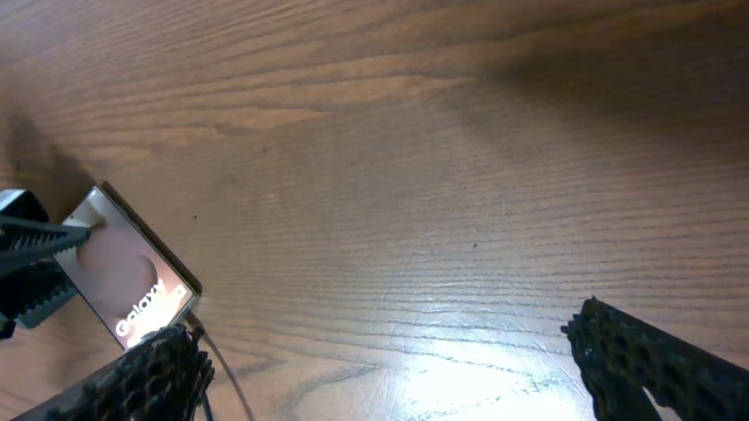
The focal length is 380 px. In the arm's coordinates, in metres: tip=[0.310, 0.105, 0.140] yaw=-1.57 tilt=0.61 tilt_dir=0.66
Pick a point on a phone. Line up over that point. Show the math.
Phone: at (138, 294)
Going straight down, the gripper lands at: (469, 275)
Offset right in the image: about -0.288 m
Offset up in the image: about -0.031 m
Image right, in the arm's axes = (cos(yaw), sin(yaw)) = (cos(-1.57), sin(-1.57)) = (0.001, -1.000)
Image up, in the arm's axes = (-sin(yaw), cos(yaw)) = (1.000, 0.001)
Move = offset right * image right + offset up * image up = -0.288 * (0.001, -1.000) + (-0.031) * (1.000, 0.001) = (-0.031, 0.288) m
Target = tip + move = (0.310, 0.105) + (-0.031, 0.288) = (0.279, 0.393) m
Distance to move = sqrt((-0.031)^2 + 0.288^2) = 0.290 m
Lined up before the move (within 0.02 m)? 0.290 >= 0.02, so no
